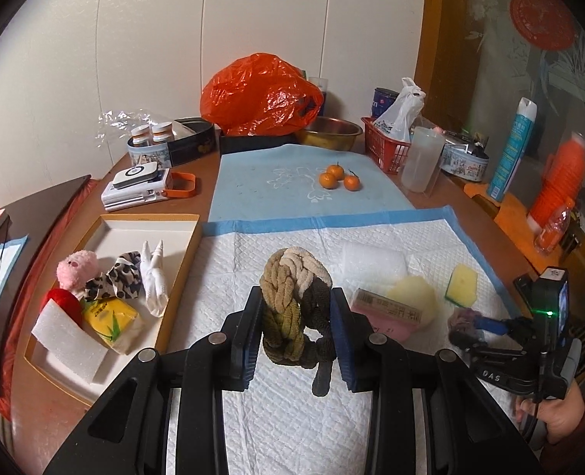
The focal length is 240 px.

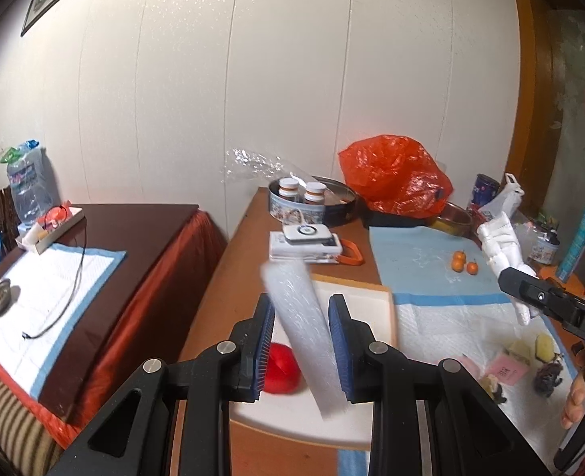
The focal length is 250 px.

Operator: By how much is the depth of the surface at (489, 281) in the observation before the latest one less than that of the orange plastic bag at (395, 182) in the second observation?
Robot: 31.4 cm
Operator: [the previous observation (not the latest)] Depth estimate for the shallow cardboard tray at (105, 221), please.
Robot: 32.4 cm
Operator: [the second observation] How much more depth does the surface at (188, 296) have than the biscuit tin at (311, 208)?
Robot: 10.2 cm
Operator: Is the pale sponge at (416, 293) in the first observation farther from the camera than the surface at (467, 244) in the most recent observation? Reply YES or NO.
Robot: NO
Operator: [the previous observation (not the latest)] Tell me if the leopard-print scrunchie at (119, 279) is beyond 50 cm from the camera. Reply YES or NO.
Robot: NO
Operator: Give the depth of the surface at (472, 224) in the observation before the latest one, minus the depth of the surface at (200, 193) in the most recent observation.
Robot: -49.2 cm
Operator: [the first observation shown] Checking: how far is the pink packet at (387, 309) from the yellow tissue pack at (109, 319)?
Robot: 28.6 cm
